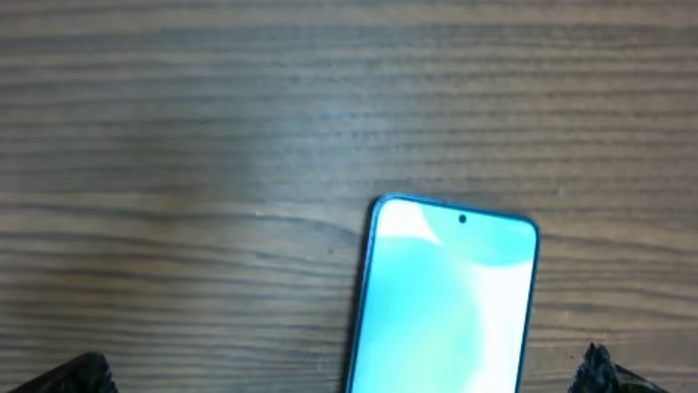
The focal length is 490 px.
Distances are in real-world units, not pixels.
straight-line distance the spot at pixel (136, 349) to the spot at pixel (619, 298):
8.3 inches.
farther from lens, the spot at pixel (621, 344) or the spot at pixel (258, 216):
The spot at pixel (621, 344).
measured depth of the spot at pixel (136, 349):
6.7 inches.
